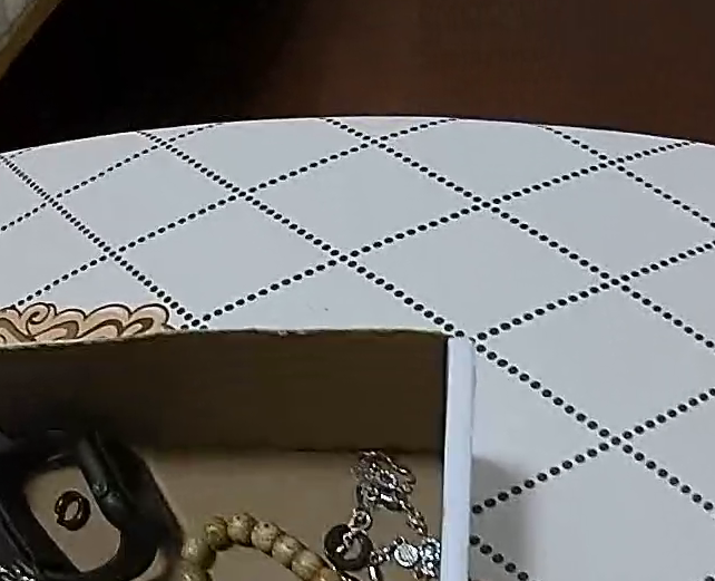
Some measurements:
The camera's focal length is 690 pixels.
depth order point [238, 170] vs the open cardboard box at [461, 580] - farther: point [238, 170]
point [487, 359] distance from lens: 242 millimeters
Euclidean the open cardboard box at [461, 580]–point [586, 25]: 1201 millimeters
